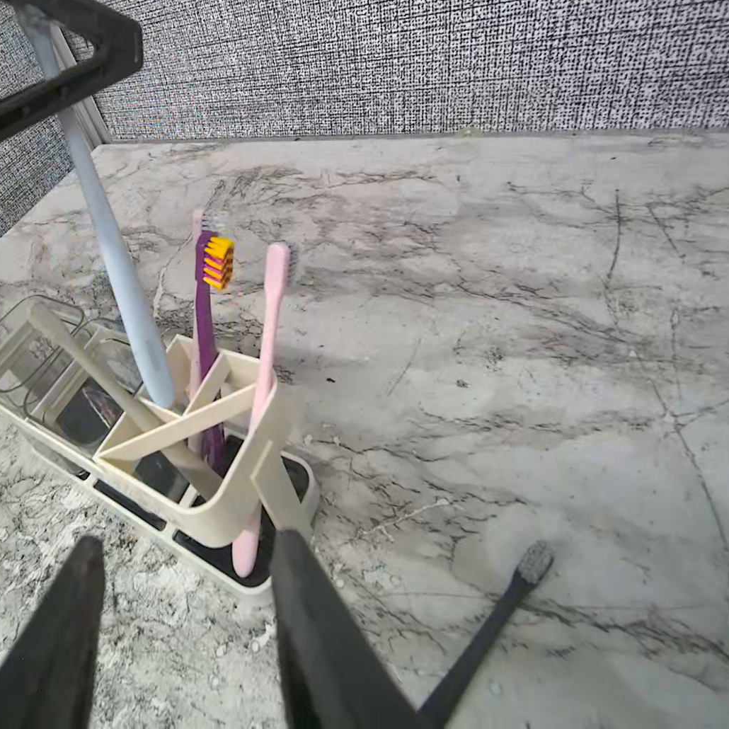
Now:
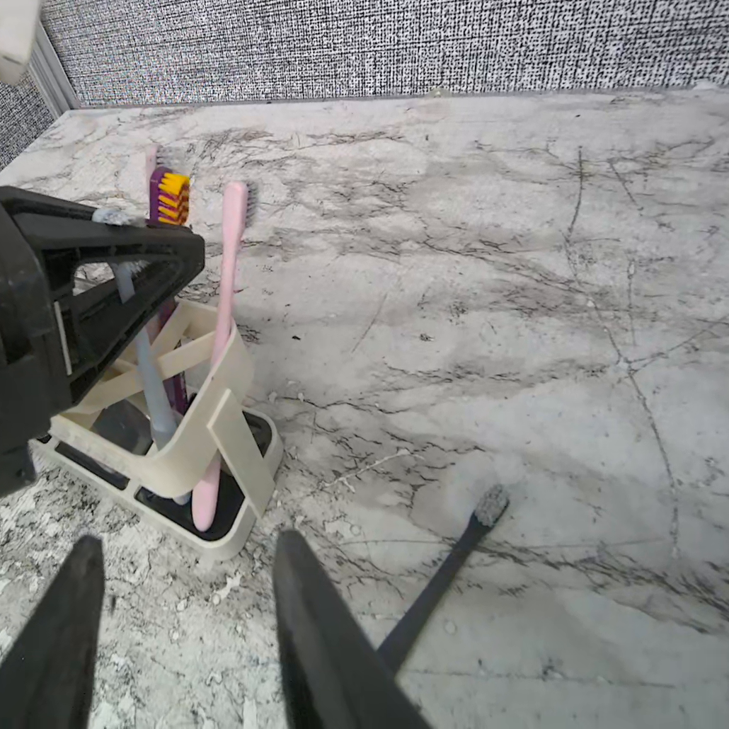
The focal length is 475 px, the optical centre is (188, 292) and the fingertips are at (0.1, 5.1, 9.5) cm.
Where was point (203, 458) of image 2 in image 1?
[245, 509]
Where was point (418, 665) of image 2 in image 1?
[463, 725]
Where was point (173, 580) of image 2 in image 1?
[211, 625]
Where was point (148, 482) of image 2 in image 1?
[188, 527]
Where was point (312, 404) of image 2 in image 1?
[348, 449]
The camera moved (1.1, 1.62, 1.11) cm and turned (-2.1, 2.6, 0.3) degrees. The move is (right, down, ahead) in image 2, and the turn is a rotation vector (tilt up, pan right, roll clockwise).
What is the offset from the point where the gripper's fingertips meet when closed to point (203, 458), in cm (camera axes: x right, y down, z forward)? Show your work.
Same point in image 1: (245, 509)
Lens distortion: small, but non-square pixels can throw off triangulation
Depth by eye ≈ 21.3 cm
Right of the camera ≈ 0.7 cm
Down from the camera ≈ 7.0 cm
Offset = (right, down, depth) - fingertips = (0.7, 7.0, 21.3) - (0.1, 5.1, 9.5) = (0.6, 1.9, 11.8) cm
Between the fingers? no
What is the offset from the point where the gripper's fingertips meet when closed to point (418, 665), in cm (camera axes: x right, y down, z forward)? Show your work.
Same point in image 1: (463, 725)
Lens distortion: small, but non-square pixels can throw off triangulation
Depth by eye ≈ 21.6 cm
Right of the camera ≈ 10.5 cm
Down from the camera ≈ 15.8 cm
Offset = (right, down, depth) - fingertips = (10.5, 15.8, 21.6) - (0.1, 5.1, 9.5) = (10.4, 10.7, 12.1) cm
Between the fingers? no
